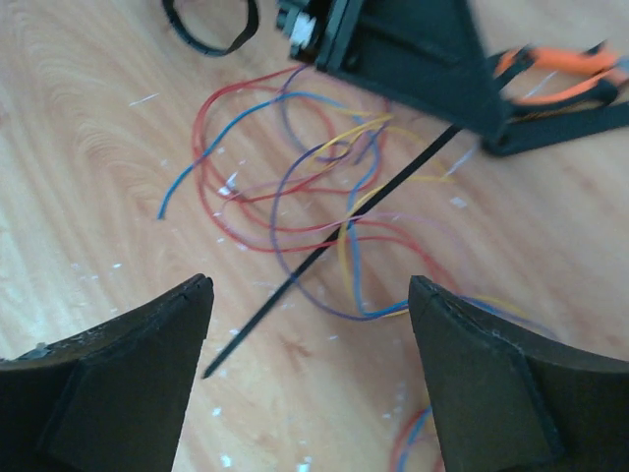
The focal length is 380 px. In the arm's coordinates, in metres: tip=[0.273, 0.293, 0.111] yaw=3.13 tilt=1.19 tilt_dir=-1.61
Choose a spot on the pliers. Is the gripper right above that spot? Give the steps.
Pliers: pixel (605, 68)
Spot straight below the gripper: (291, 313)
Offset right in the image: about 0.232 m
Offset up in the image: about 0.181 m
Image right, in the arm's axes = (cos(yaw), sin(yaw)) = (cos(3.13), sin(3.13)) = (-1.000, 0.012)
Image up, in the arm's axes = (-sin(yaw), cos(yaw)) = (-0.012, -1.000)
Move = offset right * image right + offset up * image up = 0.232 * (-1.000, 0.012) + 0.181 * (-0.012, -1.000) = (-0.234, -0.178) m
New position = tip + move = (0.273, 0.293) + (-0.234, -0.178) = (0.039, 0.115) m
Length of the move = sqrt((-0.234)^2 + (-0.178)^2) = 0.294 m
Lined up (within 0.02 m)? 0.294 >= 0.02, so no
